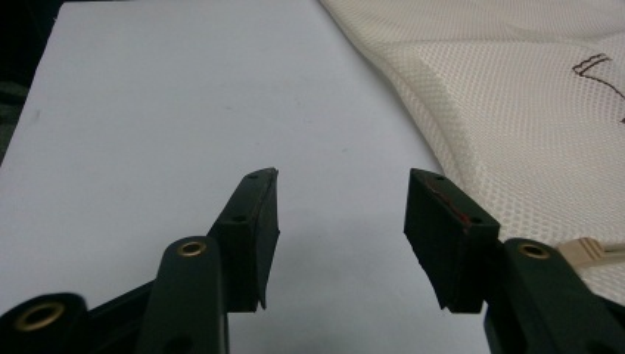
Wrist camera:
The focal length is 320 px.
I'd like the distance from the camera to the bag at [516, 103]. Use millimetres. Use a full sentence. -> Looking through the camera, the bag at [516, 103] is about 227 mm away.
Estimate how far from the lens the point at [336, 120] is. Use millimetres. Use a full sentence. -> In this image, the depth of the point at [336, 120] is roughly 211 mm.
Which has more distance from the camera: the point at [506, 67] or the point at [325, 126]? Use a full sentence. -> For the point at [325, 126] versus the point at [506, 67], the deeper object is the point at [506, 67].
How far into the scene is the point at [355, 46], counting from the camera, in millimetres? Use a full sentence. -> The z-distance from the camera to the point at [355, 46] is 273 mm.
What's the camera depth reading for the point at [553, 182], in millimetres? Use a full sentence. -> From the lens, the point at [553, 182] is about 189 mm away.
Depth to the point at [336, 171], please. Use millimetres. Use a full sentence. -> The distance between the lens and the point at [336, 171] is 184 mm.
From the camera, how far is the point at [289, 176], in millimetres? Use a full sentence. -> Relative to the camera, the point at [289, 176] sits at a depth of 179 mm.
